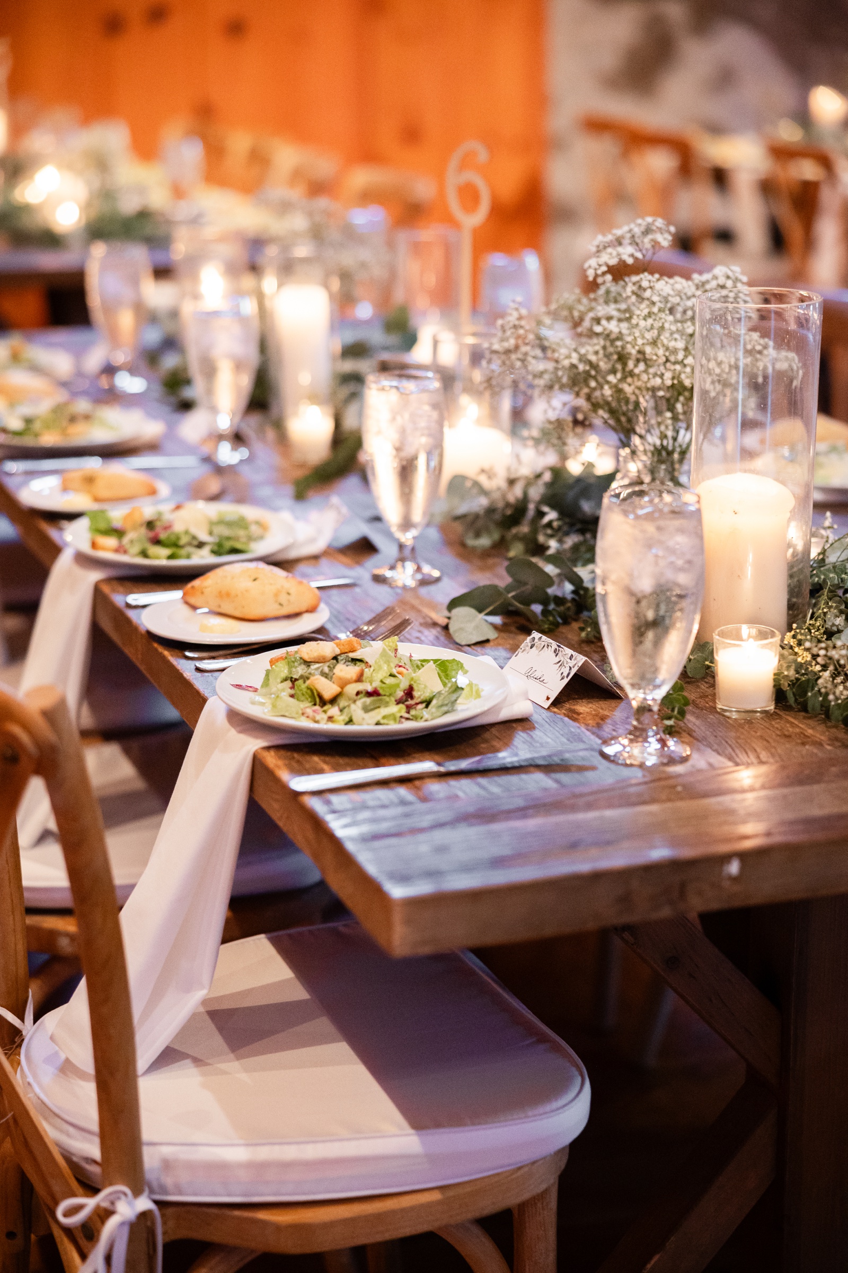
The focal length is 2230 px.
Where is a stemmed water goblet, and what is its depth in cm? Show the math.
Position in the image: (648, 606)
Opposite edges: (646, 767), (651, 484)
Size in pixels = sqrt((651 - 646)^2 + (767 - 484)^2) = 283 px
True size ≈ 19.2 cm
Depth = focal length * true size / size in pixels = 2230 * 19.2 / 283 = 151.3 cm
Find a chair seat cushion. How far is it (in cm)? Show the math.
Position in the image: (332, 1079)
Opposite edges: (34, 1098), (580, 1063)
Size in pixels = sqrt((580 - 34)^2 + (1098 - 1063)^2) = 547 px
True size ≈ 39.6 cm
Depth = focal length * true size / size in pixels = 2230 * 39.6 / 547 = 161.4 cm
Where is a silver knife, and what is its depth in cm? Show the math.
Position in the image: (441, 768)
Opposite edges: (289, 783), (597, 752)
Size in pixels = sqrt((597 - 289)^2 + (783 - 752)^2) = 310 px
True size ≈ 21.6 cm
Depth = focal length * true size / size in pixels = 2230 * 21.6 / 310 = 155.4 cm
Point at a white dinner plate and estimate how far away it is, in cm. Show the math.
Position in the image: (365, 731)
Opposite edges: (220, 698), (505, 695)
Size in pixels = sqrt((505 - 220)^2 + (698 - 695)^2) = 285 px
True size ≈ 20.8 cm
Depth = focal length * true size / size in pixels = 2230 * 20.8 / 285 = 162.8 cm
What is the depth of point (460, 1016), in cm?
170.5
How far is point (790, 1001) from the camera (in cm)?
173.1
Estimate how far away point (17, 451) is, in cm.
259.1
